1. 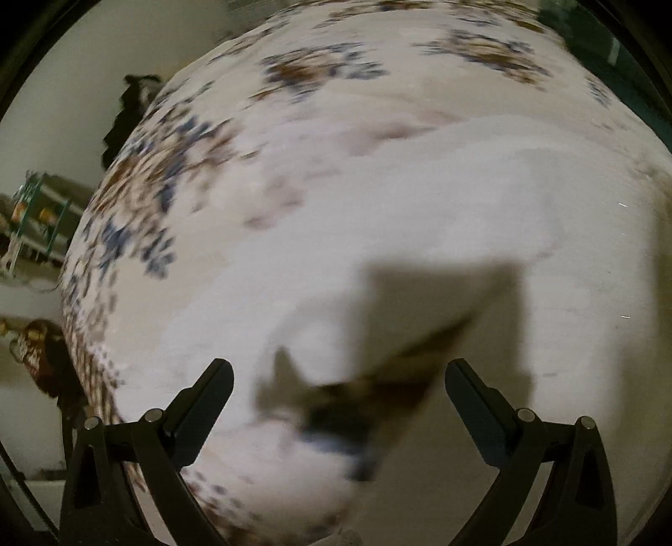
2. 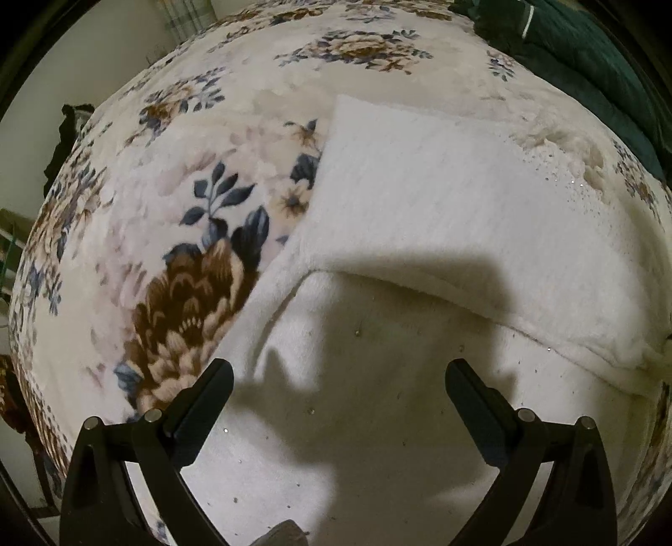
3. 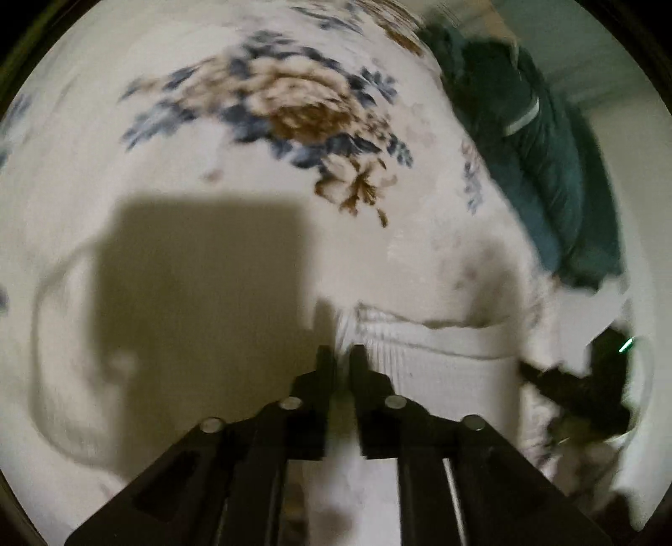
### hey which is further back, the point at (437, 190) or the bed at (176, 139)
The point at (437, 190)

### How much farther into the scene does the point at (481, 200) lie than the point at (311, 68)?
Roughly 0.136 meters

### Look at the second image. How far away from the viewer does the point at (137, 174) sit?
Roughly 0.212 meters

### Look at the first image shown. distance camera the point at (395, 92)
Roughly 0.227 meters

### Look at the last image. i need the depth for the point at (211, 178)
Roughly 0.113 meters

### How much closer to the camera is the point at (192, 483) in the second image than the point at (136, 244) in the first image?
0.139 meters

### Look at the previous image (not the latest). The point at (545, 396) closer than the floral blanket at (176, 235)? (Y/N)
Y

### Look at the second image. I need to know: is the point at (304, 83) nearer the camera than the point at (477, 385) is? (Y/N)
N

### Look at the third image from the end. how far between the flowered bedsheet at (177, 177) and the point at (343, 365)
Roughly 0.303 meters

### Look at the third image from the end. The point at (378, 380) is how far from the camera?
Roughly 0.156 meters

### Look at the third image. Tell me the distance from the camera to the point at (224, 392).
Roughly 0.102 meters

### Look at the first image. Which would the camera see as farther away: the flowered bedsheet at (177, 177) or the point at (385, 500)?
The flowered bedsheet at (177, 177)

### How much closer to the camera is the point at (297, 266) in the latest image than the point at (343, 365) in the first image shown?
0.025 meters

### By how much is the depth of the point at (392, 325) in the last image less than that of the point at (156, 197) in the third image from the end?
0.099 meters

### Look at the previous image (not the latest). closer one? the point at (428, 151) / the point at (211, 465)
The point at (211, 465)

